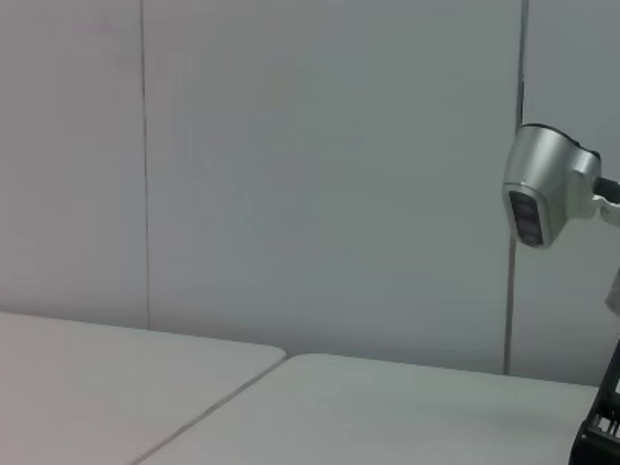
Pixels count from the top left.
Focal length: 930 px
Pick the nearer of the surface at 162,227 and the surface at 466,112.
the surface at 466,112
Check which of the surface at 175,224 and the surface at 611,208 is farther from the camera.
the surface at 175,224
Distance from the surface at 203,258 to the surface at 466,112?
300 millimeters
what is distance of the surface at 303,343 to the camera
901 millimeters
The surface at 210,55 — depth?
884 millimeters
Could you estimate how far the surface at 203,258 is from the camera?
925 millimeters
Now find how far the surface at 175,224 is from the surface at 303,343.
174 millimeters
